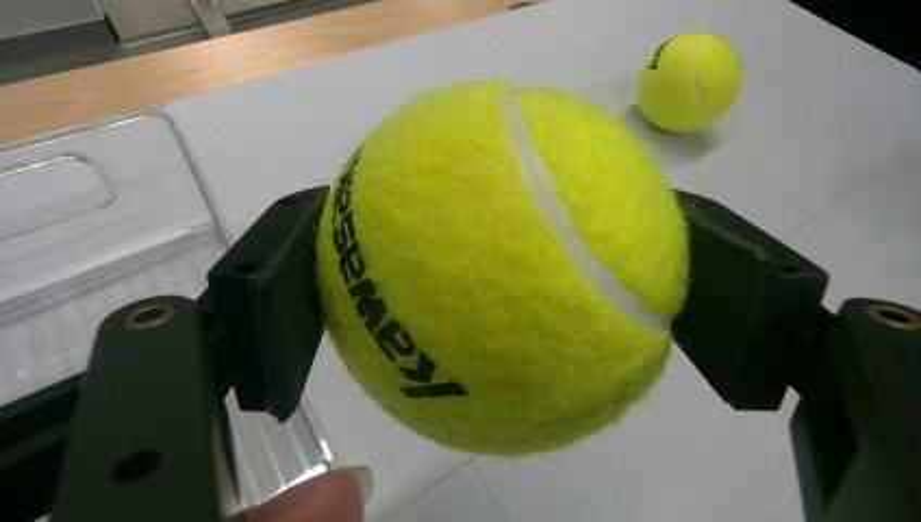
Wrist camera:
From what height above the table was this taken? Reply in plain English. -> The camera is at 21.5 cm.
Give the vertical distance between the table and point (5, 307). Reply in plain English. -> Its height is 0.0 cm.
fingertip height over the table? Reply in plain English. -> I'd estimate 13.1 cm.
